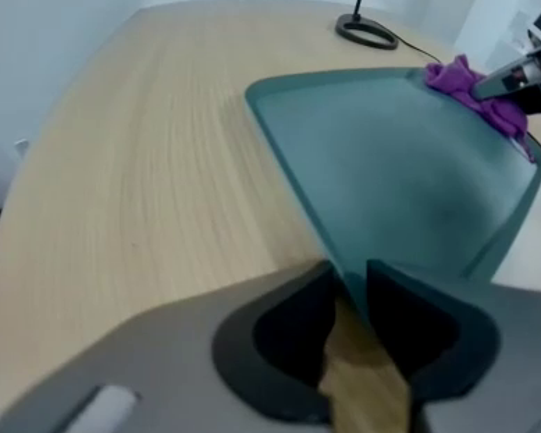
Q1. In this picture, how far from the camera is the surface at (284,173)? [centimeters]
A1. ~14.9 cm

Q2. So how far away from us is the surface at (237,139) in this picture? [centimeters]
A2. ~16.6 cm

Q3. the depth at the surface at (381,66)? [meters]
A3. ~0.232 m

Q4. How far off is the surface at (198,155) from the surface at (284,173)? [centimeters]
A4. ~6.9 cm

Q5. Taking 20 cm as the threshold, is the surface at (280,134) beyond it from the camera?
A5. Nope

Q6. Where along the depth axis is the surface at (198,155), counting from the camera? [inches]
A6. ~6.3 in

